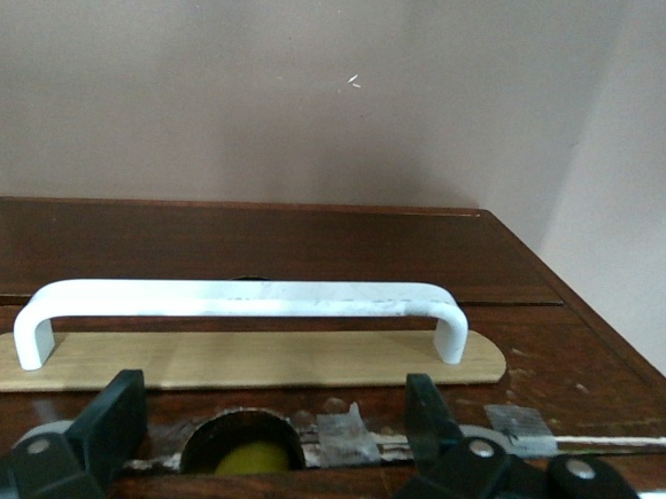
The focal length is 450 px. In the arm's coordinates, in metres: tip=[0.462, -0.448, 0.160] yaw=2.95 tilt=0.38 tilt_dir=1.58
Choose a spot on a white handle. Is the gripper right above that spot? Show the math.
White handle: at (77, 297)
Where the gripper would land: (274, 396)
Error right in the image ≈ -0.065 m
Error up in the image ≈ 0.042 m
Image right, in the arm's axes = (cos(yaw), sin(yaw)) = (cos(2.95), sin(2.95)) = (-0.982, 0.190)
Image up, in the arm's axes = (-sin(yaw), cos(yaw)) = (-0.190, -0.982)
Move = error right × image right + error up × image up = -0.065 × (-0.982, 0.190) + 0.042 × (-0.190, -0.982) = (0.056, -0.054) m
Target = tip + move = (0.462, -0.448) + (0.056, -0.054) = (0.518, -0.502) m
Length of the move = √(0.056² + (-0.054)²) = 0.078 m
Lined up (within 0.02 m)? 0.078 ≥ 0.02, so no
